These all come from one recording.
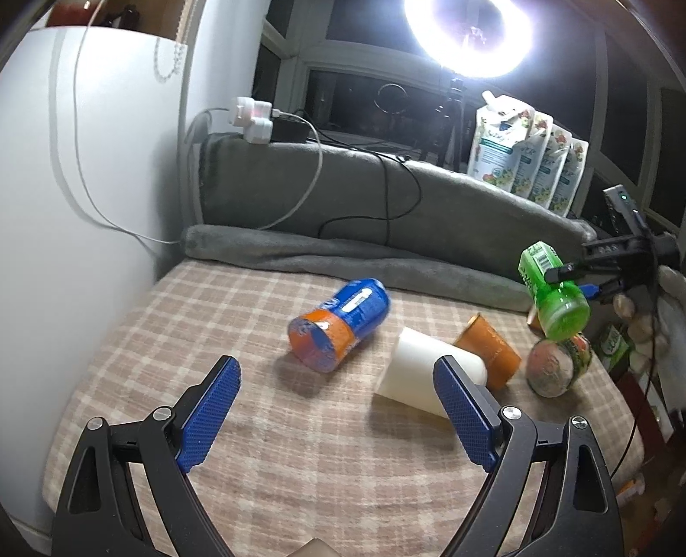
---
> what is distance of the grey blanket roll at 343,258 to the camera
42.3 cm
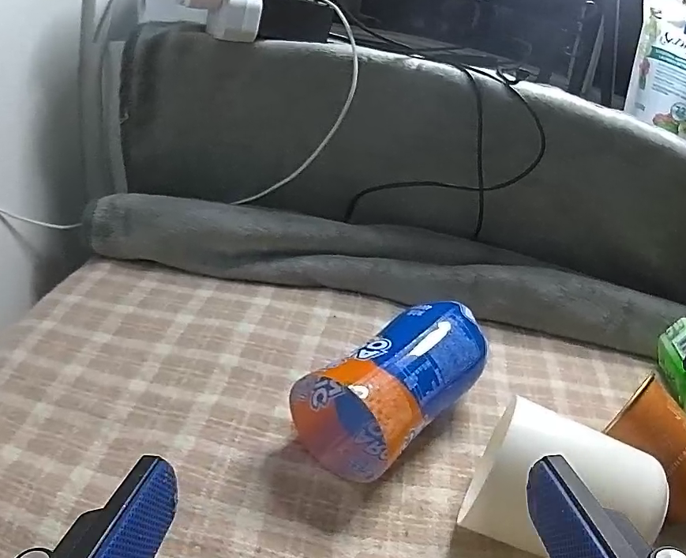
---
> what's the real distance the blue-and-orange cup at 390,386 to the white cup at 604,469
11.2 cm
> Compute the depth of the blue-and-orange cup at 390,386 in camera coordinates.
23.2 cm
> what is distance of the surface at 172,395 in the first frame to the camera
19.9 cm
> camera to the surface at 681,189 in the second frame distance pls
36.2 cm
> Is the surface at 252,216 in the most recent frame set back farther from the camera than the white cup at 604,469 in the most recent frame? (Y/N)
Y
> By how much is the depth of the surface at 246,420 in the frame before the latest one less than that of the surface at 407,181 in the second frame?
20.2 cm
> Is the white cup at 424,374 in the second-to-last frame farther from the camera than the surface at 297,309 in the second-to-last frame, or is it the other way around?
the surface at 297,309 in the second-to-last frame
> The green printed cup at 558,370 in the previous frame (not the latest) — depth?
23.8 cm
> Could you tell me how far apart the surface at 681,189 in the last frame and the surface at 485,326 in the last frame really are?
23.0 cm
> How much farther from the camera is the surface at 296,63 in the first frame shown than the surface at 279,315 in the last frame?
44.8 cm
